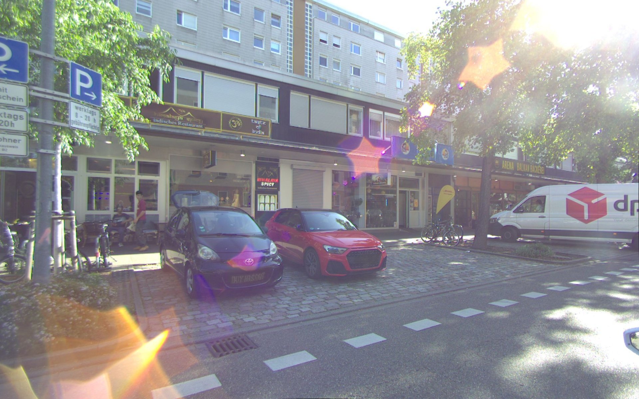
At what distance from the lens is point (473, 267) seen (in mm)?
8251

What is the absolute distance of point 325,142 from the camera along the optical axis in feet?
52.8

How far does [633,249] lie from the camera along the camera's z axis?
12254 millimetres

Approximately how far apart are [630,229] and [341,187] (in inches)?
681

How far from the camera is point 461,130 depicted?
12.3m

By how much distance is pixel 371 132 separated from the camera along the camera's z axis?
18543 mm

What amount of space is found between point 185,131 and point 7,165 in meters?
5.19

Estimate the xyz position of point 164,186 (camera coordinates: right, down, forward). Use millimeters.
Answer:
(-5893, -561, 12289)

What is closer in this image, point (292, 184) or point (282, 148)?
point (282, 148)

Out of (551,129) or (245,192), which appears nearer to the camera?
(245,192)

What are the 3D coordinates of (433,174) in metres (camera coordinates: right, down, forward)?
(7.32, -1.76, 21.48)

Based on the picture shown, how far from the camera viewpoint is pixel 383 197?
22.0m

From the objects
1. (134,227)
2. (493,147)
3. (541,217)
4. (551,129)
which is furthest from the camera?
(551,129)

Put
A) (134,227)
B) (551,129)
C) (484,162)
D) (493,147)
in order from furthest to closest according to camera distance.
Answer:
(551,129) → (484,162) → (493,147) → (134,227)

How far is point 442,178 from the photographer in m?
21.8

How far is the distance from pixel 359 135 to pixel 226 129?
7967mm

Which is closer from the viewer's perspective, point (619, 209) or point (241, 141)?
point (241, 141)

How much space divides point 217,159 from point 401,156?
8.57 m

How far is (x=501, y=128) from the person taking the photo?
10.6 metres

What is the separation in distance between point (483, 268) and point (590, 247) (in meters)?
7.62

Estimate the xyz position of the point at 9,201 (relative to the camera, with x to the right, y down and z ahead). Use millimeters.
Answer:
(-10517, -22, 11023)

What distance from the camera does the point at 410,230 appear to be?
17375 mm

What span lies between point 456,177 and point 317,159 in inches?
425
